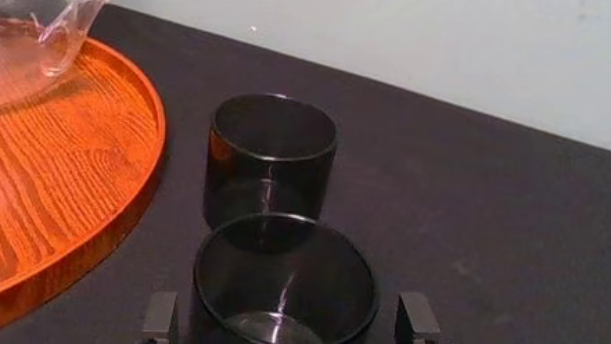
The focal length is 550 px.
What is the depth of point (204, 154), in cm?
35.2
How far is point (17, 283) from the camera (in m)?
0.222
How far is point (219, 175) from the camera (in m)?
0.276
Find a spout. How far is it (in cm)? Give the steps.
Location: (69, 27)
Edges: (54, 19), (84, 36)
Size in pixels = sqrt((84 - 54)**2 + (36 - 19)**2) = 34 px
True size ~ 2.0 cm
Depth = focal length * true size / size in pixels = 550 * 2.0 / 34 = 32.4 cm
